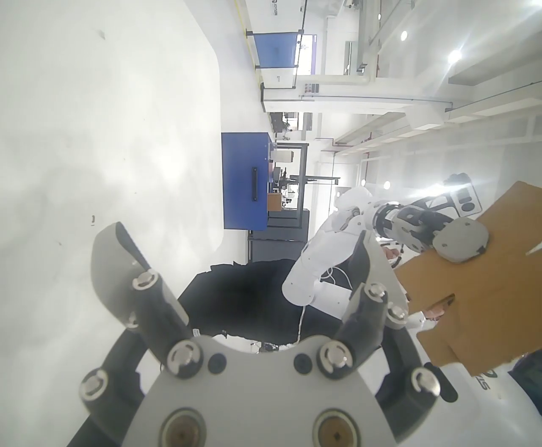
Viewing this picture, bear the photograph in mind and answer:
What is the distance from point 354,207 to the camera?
1.380ft

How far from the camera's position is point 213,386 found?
50 millimetres

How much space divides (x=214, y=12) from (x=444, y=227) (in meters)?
3.256

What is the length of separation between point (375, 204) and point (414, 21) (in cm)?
711.0

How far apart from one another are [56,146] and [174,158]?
8.71 inches

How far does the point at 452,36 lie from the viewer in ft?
13.129

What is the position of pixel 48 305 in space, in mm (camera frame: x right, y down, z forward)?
(-194, 74, 168)

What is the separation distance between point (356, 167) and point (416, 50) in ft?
13.322

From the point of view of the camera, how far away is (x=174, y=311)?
0.232 ft

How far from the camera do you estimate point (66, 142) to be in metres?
0.180

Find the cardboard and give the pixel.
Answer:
[486,297]

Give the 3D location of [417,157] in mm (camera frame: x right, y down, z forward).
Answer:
(4967, -2113, 6298)

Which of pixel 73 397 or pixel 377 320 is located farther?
pixel 73 397

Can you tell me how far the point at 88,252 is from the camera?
211mm

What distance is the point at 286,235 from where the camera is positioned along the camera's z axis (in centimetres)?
488.8

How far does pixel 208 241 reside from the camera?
1.964 ft

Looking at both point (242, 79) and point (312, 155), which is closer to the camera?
point (242, 79)

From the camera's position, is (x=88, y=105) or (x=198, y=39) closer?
(x=88, y=105)
